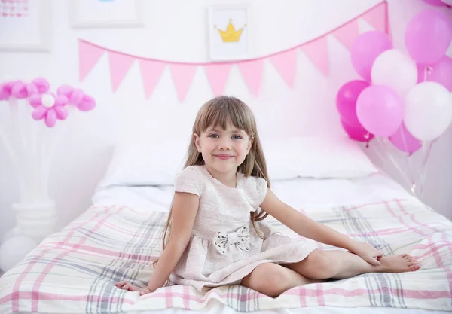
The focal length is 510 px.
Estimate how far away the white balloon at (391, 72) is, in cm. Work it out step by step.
Edge pixels: (373, 62), (417, 80)
Real span ≈ 22.0 cm
Span in pixels = sqrt((417 - 373)^2 + (80 - 62)^2) = 48 px
Depth = focal length * real span / span in pixels = 510 * 22.0 / 48 = 233.8 cm
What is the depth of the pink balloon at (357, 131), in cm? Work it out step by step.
Edge pixels: (340, 122), (374, 136)
Real span ≈ 19.3 cm
Span in pixels = sqrt((374 - 340)^2 + (136 - 122)^2) = 37 px
Depth = focal length * real span / span in pixels = 510 * 19.3 / 37 = 266.0 cm
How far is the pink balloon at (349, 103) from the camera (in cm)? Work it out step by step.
Edge pixels: (359, 79), (350, 125)
Real span ≈ 23.9 cm
Span in pixels = sqrt((359 - 350)^2 + (125 - 79)^2) = 47 px
Depth = focal length * real span / span in pixels = 510 * 23.9 / 47 = 259.3 cm
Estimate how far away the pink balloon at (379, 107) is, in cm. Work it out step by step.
Edge pixels: (379, 85), (379, 136)
Real span ≈ 23.2 cm
Span in pixels = 136 - 85 = 51 px
Depth = focal length * real span / span in pixels = 510 * 23.2 / 51 = 232.0 cm
